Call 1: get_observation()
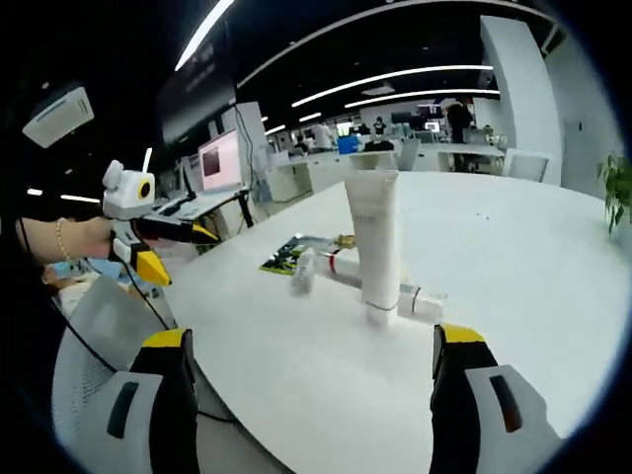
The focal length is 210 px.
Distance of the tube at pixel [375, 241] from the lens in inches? That's 7.7 inches.
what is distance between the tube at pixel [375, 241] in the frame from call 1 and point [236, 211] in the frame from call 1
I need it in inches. Somewhere around 84.8 inches.
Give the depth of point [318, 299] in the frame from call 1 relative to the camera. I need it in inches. I'd say 12.6 inches.
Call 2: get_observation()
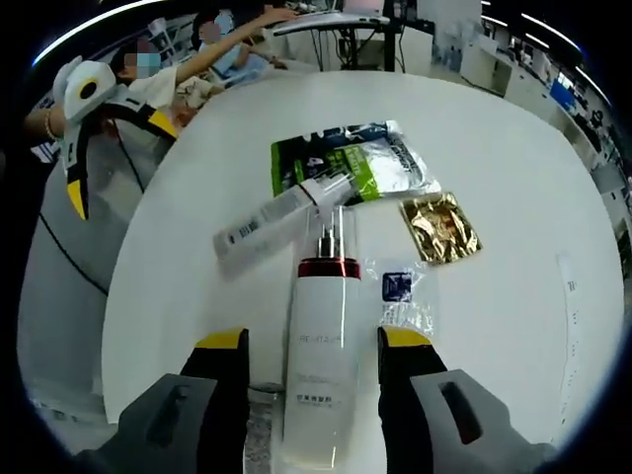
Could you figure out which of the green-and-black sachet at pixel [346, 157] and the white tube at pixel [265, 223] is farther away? That would be the green-and-black sachet.
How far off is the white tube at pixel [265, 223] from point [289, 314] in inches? It's about 2.7 inches.
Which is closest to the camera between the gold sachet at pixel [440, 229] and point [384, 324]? Point [384, 324], it seems.
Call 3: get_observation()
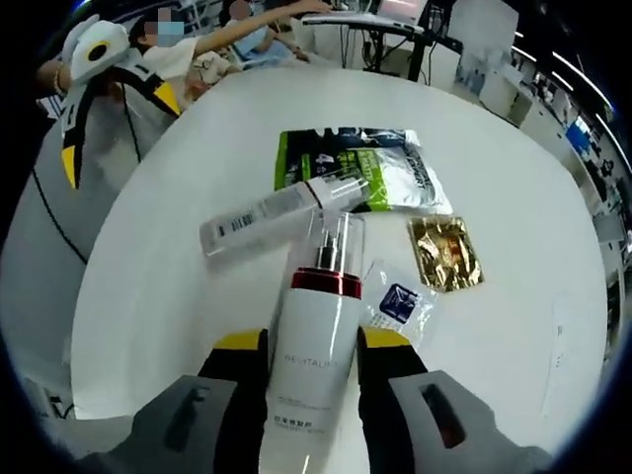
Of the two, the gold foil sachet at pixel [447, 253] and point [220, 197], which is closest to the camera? The gold foil sachet at pixel [447, 253], I think.
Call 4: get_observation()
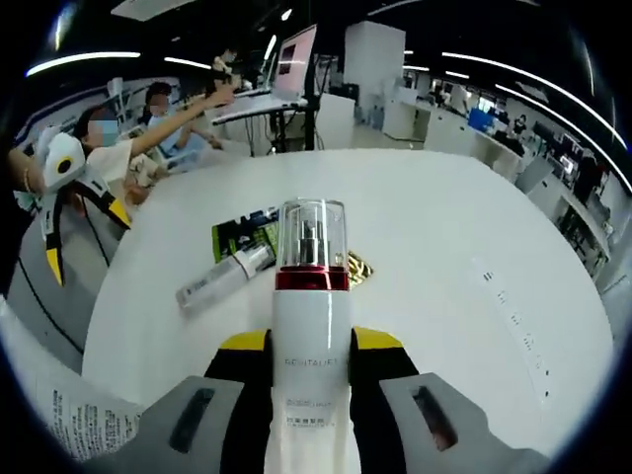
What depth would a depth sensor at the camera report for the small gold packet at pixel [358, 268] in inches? The small gold packet at pixel [358, 268] sits about 9.6 inches away.
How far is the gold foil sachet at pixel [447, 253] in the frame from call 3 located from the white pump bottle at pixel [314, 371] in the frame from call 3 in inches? approx 5.2 inches
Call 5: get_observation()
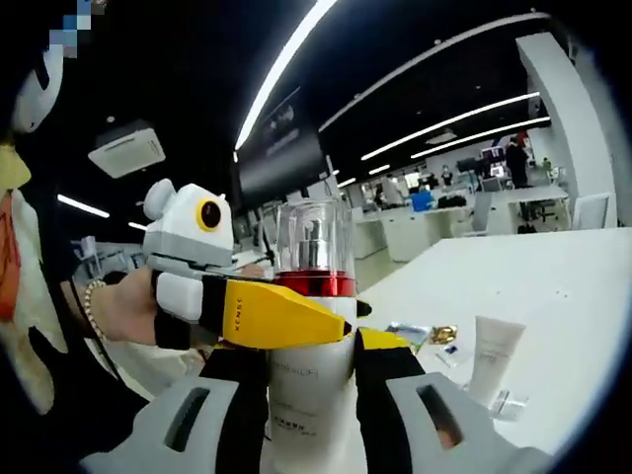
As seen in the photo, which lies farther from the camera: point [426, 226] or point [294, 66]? Point [426, 226] sits farther back.
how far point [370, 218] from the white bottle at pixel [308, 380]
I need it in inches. I get 148.7 inches.
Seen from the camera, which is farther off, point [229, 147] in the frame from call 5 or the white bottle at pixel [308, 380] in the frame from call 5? The more distant is point [229, 147] in the frame from call 5.
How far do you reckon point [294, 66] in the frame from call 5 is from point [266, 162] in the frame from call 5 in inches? I'd say 75.8 inches.
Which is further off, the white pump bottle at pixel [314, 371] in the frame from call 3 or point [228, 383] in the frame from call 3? The white pump bottle at pixel [314, 371] in the frame from call 3, by depth.
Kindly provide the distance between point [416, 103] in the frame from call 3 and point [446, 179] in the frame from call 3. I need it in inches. Somewhere around 7.3 inches.
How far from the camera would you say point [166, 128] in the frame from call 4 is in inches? Roughly 20.8 inches from the viewpoint.
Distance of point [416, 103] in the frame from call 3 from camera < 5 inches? no
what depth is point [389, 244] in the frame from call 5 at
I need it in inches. Point [389, 244] in the frame from call 5 sits about 120.3 inches away.
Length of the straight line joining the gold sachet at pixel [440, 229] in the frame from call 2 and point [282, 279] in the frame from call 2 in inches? About 5.4 inches apart.
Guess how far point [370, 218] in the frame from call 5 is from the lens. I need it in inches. The camera is 144.8 inches from point [370, 218] in the frame from call 5.
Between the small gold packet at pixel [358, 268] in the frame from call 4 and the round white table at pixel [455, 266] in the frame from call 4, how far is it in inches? 5.8 inches or so.
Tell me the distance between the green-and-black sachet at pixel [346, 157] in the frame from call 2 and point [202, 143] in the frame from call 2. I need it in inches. It comes to 9.1 inches.
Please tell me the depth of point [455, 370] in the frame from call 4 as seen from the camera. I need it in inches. I'd say 5.7 inches.
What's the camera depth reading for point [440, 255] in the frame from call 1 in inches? It's 13.1 inches away.
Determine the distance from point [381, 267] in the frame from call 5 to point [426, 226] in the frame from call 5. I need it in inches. I get 39.7 inches.
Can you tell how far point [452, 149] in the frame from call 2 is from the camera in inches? Around 7.9 inches.
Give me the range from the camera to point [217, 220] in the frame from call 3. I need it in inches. 5.1 inches, roughly.
